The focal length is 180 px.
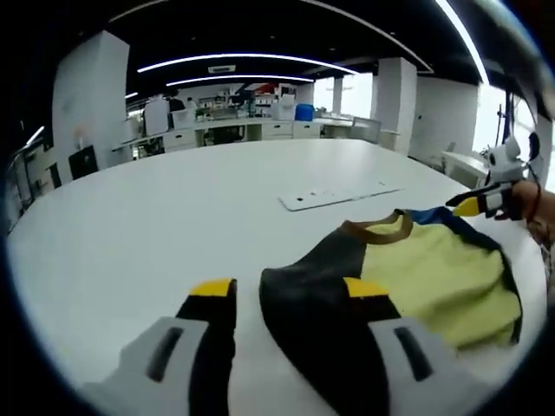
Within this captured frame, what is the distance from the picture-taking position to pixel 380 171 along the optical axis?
0.51m

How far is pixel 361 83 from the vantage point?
4.46m

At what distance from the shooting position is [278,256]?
0.21 meters

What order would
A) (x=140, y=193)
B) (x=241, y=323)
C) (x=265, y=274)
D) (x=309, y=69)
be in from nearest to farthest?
(x=241, y=323)
(x=265, y=274)
(x=140, y=193)
(x=309, y=69)

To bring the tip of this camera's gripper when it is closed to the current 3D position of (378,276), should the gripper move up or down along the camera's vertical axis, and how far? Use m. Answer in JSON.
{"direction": "down", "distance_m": 0.028}

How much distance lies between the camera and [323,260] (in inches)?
7.75

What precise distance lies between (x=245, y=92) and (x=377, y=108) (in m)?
4.03

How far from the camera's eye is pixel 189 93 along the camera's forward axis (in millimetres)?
4873

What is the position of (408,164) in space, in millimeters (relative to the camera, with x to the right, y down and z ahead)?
(517, -172, 635)

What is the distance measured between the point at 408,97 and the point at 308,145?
4201mm

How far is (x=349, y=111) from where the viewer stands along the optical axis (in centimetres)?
519.7

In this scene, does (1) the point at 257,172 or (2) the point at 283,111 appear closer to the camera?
(1) the point at 257,172

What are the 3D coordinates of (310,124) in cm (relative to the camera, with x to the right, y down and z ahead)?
(33.6, -106.9, 225.1)

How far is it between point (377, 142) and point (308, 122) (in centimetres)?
105.9

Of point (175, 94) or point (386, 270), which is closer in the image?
point (386, 270)

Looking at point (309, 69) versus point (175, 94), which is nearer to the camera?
point (175, 94)

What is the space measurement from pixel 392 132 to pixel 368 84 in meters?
2.48

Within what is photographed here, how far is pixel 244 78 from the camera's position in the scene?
5.34 metres

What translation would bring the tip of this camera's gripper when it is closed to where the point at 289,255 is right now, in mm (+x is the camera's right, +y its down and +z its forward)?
(7, 9, 88)

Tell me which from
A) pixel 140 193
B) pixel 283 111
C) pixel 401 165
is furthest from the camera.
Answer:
pixel 283 111

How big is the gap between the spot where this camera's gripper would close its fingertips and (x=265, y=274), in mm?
46

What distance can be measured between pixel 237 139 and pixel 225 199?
2890 millimetres

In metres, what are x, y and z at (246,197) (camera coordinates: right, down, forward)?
(-0.073, -0.015, 0.338)

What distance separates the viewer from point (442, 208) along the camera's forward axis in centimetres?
26.1

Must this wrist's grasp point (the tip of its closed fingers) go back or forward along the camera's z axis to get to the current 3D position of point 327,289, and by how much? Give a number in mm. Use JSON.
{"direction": "forward", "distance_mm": 25}

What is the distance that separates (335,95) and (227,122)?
16.839 ft

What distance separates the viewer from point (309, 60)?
4.12m
